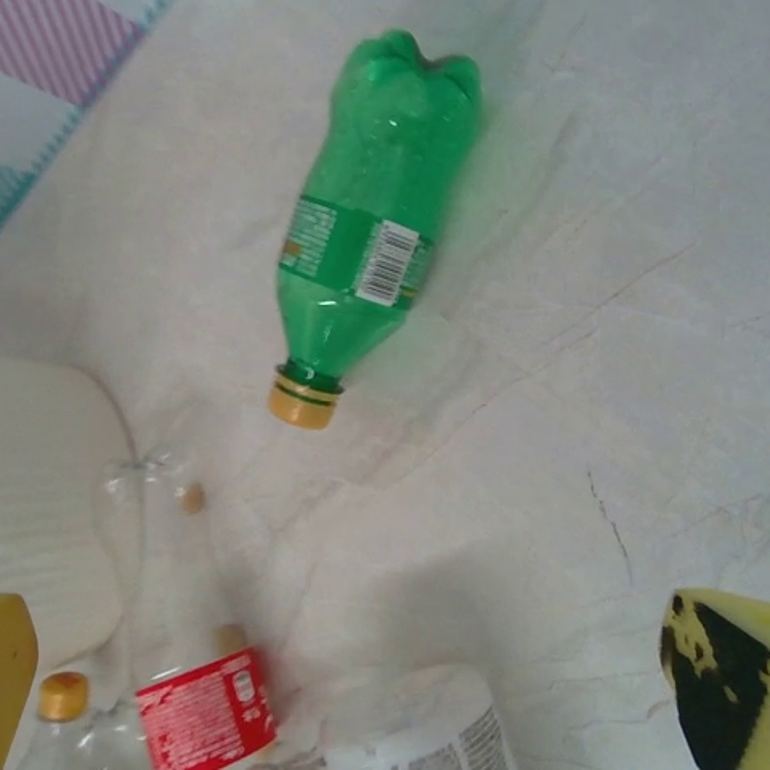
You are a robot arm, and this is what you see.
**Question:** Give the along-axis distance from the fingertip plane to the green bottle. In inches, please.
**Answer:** The approach depth from the fingertips to the green bottle is about 6.9 inches.

